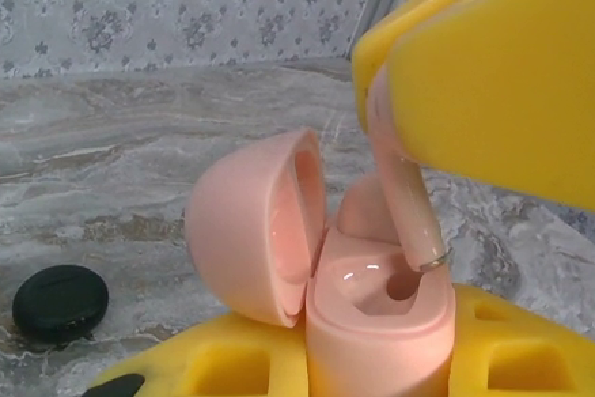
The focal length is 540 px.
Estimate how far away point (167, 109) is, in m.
0.541
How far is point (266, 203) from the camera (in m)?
0.066
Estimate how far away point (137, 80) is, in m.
0.565
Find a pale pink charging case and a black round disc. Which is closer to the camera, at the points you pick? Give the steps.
Pale pink charging case: at (268, 252), depth ≈ 6.3 cm
Black round disc: at (61, 302), depth ≈ 30.4 cm
Depths: 6.3 < 30.4
Closer to the camera: pale pink charging case
